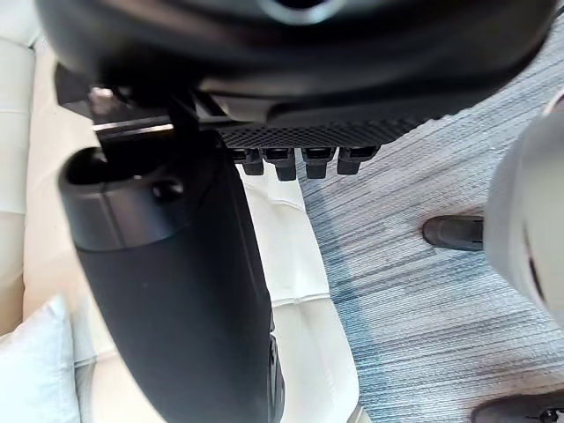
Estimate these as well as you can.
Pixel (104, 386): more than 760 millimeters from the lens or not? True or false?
False
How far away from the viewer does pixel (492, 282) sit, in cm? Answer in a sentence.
The camera is separated from pixel (492, 282) by 53 centimeters.
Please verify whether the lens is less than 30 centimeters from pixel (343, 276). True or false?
False
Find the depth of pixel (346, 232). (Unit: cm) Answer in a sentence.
Pixel (346, 232) lies at roughly 68 centimeters from the camera.
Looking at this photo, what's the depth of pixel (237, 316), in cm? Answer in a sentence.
Pixel (237, 316) has a depth from the camera of 6 centimeters.
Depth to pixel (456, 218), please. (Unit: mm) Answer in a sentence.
Pixel (456, 218) is at a depth of 560 millimeters.
